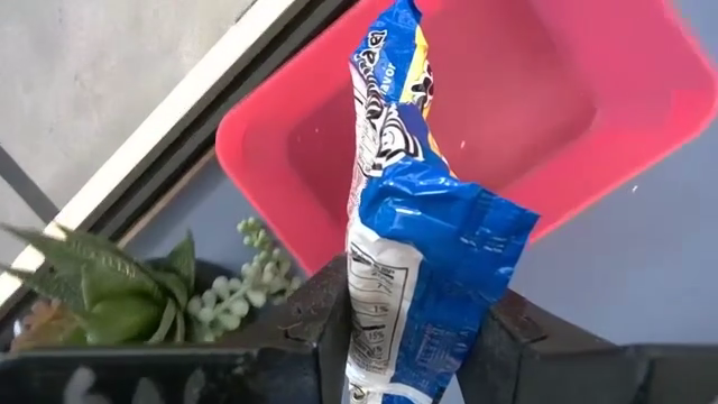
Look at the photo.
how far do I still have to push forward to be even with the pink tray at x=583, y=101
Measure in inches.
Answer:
4.5 in
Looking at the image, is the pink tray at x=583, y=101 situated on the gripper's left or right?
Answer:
right
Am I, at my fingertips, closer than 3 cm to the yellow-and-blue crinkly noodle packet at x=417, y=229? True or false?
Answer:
false
